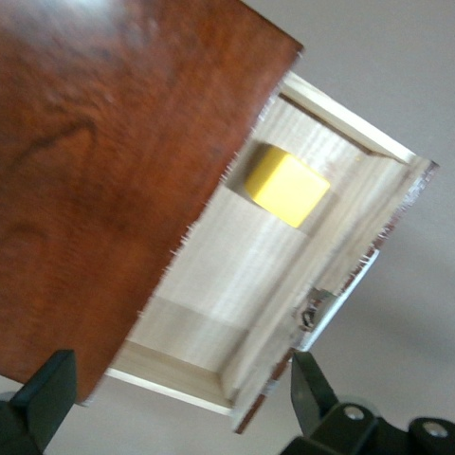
**If you stood beside the camera facing the same way as the lens, which side is the box @ (x=43, y=160) on, right or left?**
left

**Where would you grab the box @ (x=43, y=160), its left or right side, to pull it in toward the middle of the image?**
right

